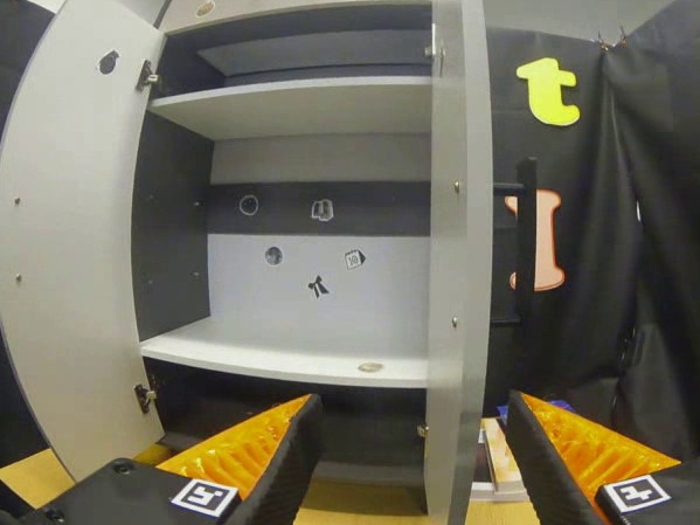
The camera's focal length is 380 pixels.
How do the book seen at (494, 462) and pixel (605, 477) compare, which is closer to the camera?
Pixel (605, 477)
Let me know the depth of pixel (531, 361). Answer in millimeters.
375 millimeters
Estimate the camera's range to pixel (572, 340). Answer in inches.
14.2 inches
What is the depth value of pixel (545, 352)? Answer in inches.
14.7 inches
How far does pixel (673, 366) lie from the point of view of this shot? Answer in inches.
10.4 inches
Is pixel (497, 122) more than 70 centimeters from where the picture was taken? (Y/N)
N
